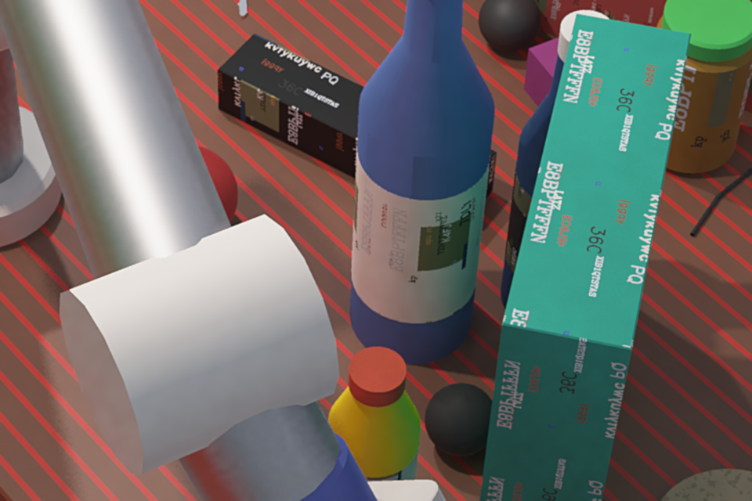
The range from the camera to the jar at [710, 81] is one hundred forty-two centimetres.
Measured in 3D, the distance from the ball at [459, 419] to the box at [583, 264] is twenty-five centimetres.
Relative to the camera, the box at [583, 264] sits at a depth of one hundred eight centimetres.
In camera coordinates, the ball at [459, 419] has a depth of one hundred thirty-one centimetres.
In camera coordinates, pixel [417, 342] has a depth of one hundred thirty-seven centimetres.
Of pixel [728, 160] and pixel [135, 232], the one in front from the camera's view is pixel [135, 232].
